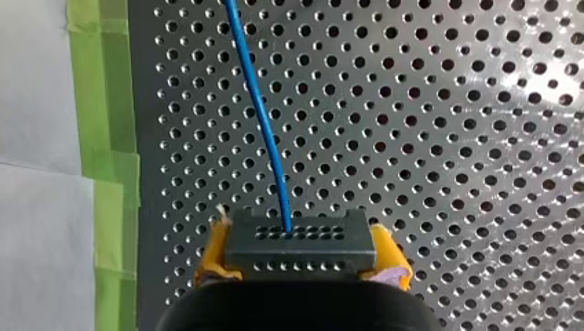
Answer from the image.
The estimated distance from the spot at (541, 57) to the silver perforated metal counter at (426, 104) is 0.079 meters.
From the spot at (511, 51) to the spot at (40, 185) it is 0.388 meters.
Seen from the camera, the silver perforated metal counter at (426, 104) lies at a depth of 0.299 meters.
